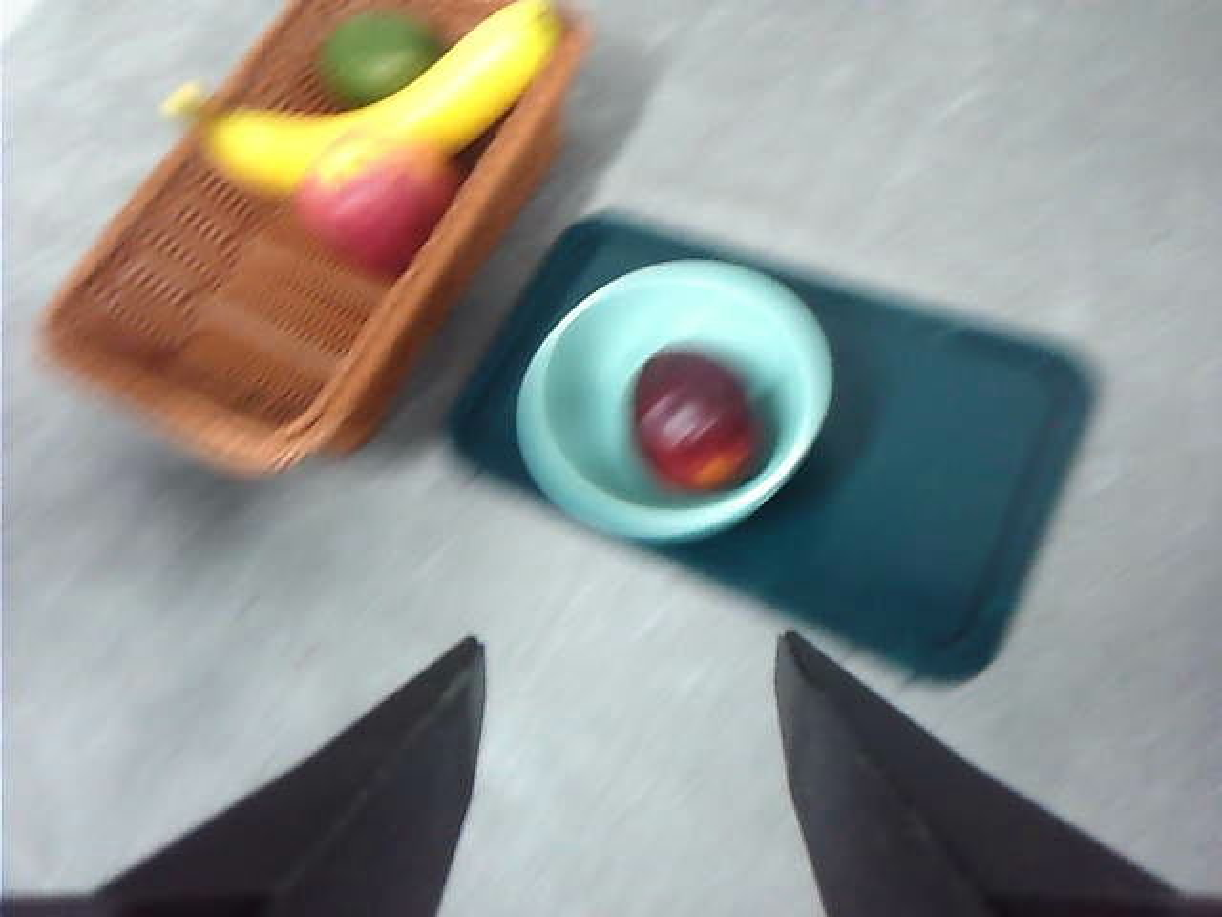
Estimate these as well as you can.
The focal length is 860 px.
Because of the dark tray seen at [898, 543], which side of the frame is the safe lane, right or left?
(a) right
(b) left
(b)
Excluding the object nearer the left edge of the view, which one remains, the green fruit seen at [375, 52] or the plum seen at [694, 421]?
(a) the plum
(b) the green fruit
(a)
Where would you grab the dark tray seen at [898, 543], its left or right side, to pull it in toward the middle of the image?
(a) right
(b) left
(b)
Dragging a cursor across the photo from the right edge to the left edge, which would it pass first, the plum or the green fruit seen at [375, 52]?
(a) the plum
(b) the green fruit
(a)
